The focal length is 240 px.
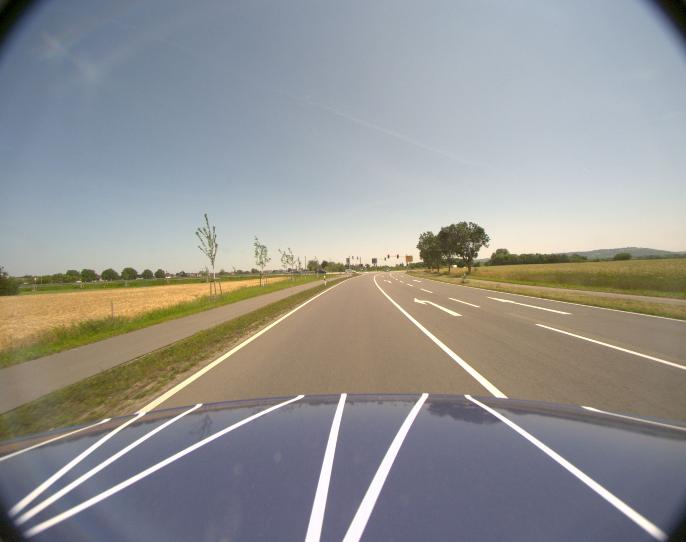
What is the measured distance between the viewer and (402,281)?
28631 mm

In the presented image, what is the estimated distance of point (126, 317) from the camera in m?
11.0

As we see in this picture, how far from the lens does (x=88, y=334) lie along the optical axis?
8.84 m

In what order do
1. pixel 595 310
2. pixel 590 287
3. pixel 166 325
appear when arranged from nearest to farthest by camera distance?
pixel 595 310 → pixel 166 325 → pixel 590 287

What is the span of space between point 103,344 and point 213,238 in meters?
11.4

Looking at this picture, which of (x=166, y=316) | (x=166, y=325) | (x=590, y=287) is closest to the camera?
(x=166, y=325)

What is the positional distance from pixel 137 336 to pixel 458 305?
12808 mm

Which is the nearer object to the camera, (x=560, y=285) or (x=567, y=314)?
(x=567, y=314)

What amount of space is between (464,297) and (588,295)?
292 inches

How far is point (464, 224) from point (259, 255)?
33.9 meters

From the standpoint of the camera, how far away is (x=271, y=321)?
7.96 metres

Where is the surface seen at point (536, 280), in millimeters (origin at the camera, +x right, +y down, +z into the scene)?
(18455, 616, 23185)

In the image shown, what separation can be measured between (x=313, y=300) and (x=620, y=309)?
12.5m

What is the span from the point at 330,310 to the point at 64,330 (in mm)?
9351

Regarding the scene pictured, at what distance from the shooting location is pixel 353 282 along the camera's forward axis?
29.5 metres

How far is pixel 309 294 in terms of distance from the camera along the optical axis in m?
16.6

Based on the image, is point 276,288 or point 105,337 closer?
point 105,337

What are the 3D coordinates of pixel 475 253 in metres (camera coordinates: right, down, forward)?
(22.35, -3.50, 41.01)

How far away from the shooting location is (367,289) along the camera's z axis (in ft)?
64.5

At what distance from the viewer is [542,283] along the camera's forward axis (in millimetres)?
20280

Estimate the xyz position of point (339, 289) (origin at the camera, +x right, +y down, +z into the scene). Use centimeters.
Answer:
(-42, 132, 1973)

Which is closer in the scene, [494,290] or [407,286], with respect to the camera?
[494,290]

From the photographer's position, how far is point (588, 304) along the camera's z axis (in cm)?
988
